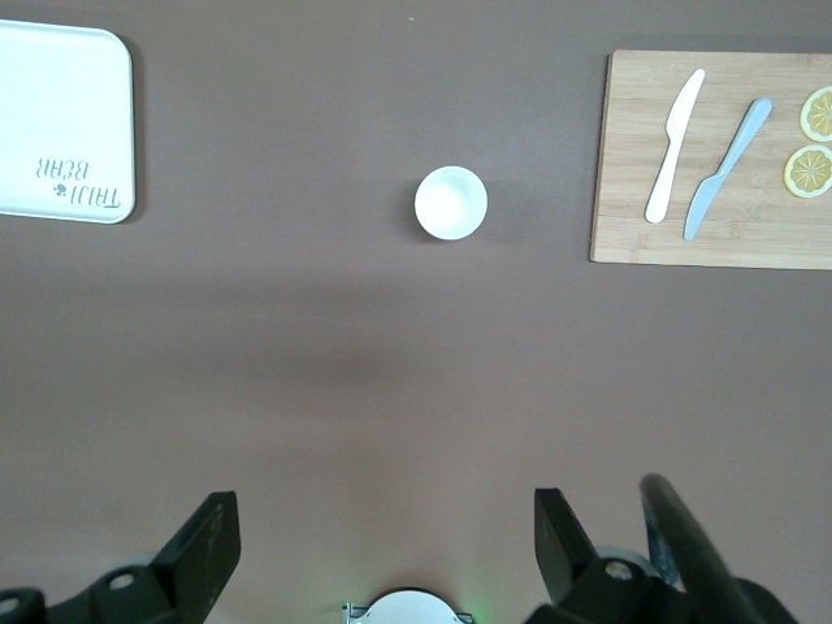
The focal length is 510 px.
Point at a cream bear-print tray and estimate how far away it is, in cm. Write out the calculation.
Location: (65, 124)
Opposite edges: (68, 26), (68, 220)
Size in the image = 220 - 26 = 194 px
Real size ≈ 22.2 cm
Distance from the camera = focal length * real size / size in the image = 510 * 22.2 / 194 = 58.4 cm
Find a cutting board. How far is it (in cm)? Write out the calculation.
Location: (709, 156)
Opposite edges: (710, 265), (714, 52)
Size in the image = sqrt((714 - 710)^2 + (265 - 52)^2) = 213 px
Real size ≈ 23.9 cm
Distance from the camera = focal length * real size / size in the image = 510 * 23.9 / 213 = 57.2 cm
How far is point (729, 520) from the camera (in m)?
0.679
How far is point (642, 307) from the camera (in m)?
0.625
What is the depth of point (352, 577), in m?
0.714
